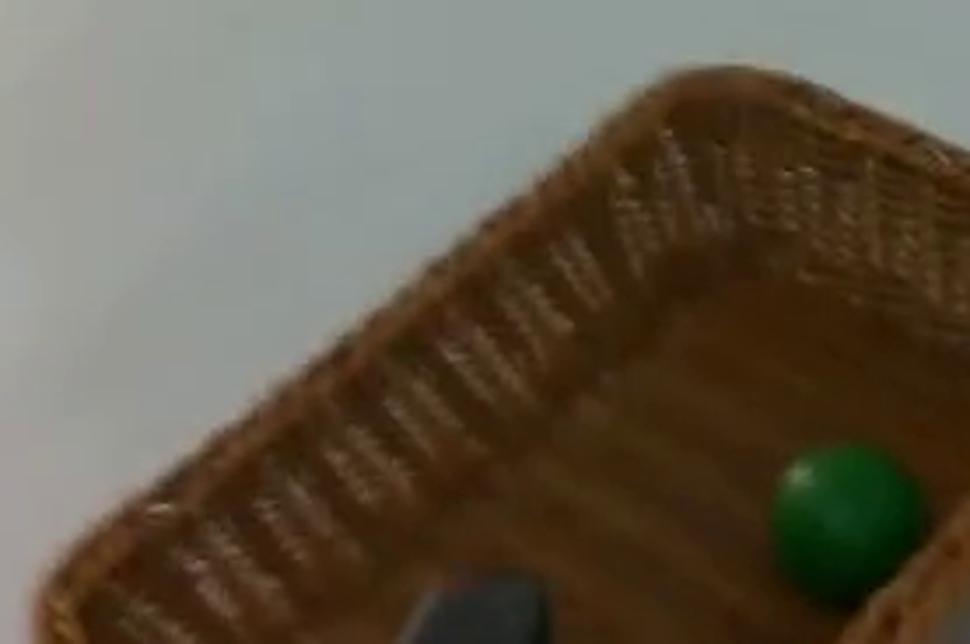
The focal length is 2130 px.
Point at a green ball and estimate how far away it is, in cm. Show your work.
Location: (849, 519)
Endpoints: (786, 575), (897, 464)
Apparent span = √((897 − 786)² + (575 − 464)²) = 157 px
True span ≈ 4.3 cm
Distance = focal length × true span ÷ apparent span = 2130 × 4.3 ÷ 157 = 58.3 cm
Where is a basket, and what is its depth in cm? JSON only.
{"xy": [758, 274], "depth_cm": 69.9}
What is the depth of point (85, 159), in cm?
79.6
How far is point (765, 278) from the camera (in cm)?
69.7
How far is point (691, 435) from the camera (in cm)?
64.6
